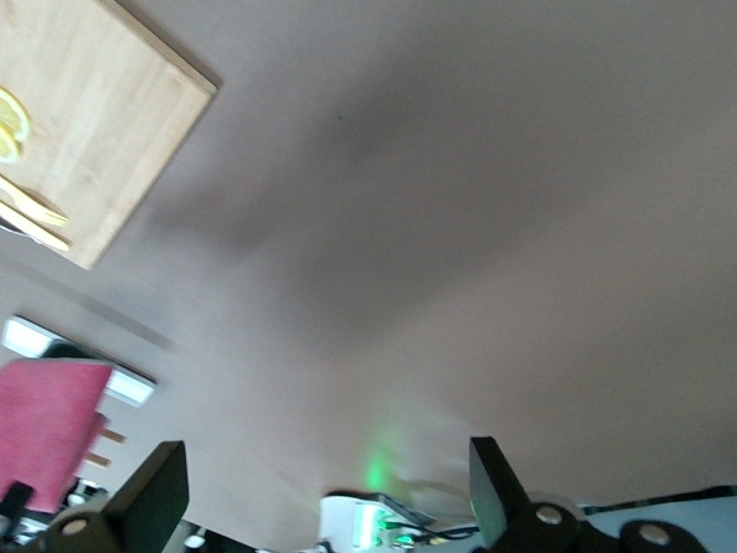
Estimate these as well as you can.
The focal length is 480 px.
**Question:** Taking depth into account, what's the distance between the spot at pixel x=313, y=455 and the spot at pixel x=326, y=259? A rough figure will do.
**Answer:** 51 centimetres

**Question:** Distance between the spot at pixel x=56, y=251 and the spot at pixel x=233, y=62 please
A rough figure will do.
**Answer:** 36 centimetres

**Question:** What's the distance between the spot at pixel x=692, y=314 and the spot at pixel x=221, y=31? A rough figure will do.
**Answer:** 50 centimetres

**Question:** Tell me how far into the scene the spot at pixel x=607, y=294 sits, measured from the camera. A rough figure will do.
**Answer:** 48 centimetres

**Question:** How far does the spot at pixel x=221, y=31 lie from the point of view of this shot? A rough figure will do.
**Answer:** 36 centimetres

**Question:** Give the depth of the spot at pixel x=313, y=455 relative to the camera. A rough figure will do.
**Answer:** 88 centimetres

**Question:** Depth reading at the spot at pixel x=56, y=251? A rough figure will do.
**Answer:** 57 centimetres

